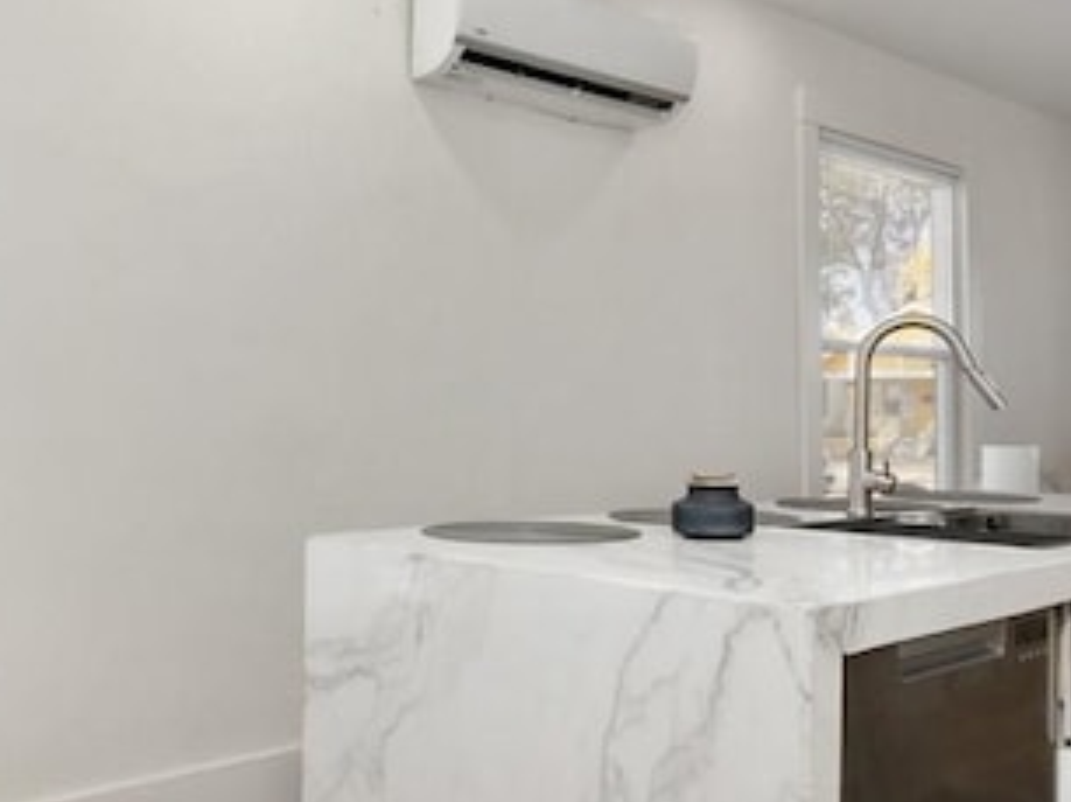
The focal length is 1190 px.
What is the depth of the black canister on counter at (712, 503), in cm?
188.3
